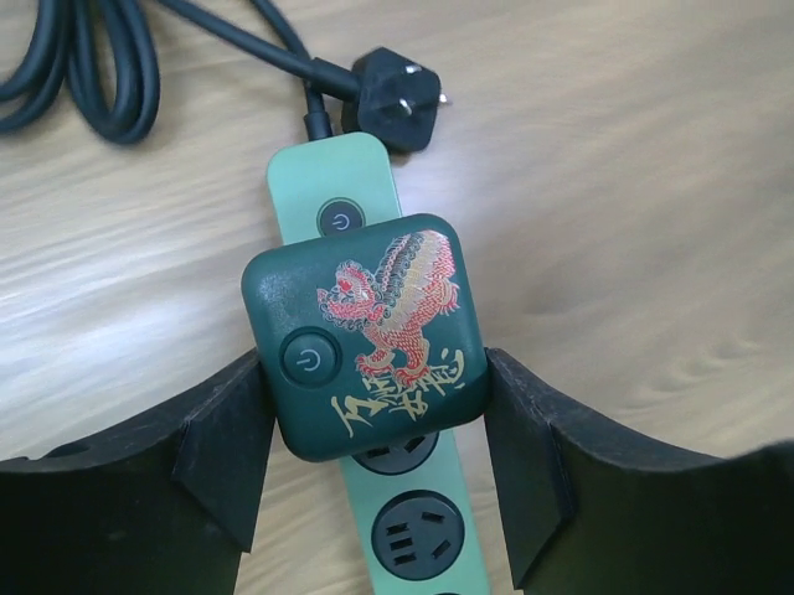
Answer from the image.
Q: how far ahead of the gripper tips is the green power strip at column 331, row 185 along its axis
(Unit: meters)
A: 0.061
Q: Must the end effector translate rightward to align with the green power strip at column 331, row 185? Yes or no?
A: No
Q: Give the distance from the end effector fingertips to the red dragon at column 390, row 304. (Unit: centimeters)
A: 3.6
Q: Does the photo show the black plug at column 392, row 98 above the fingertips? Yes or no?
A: Yes
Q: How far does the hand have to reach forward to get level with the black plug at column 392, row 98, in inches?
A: 3.7
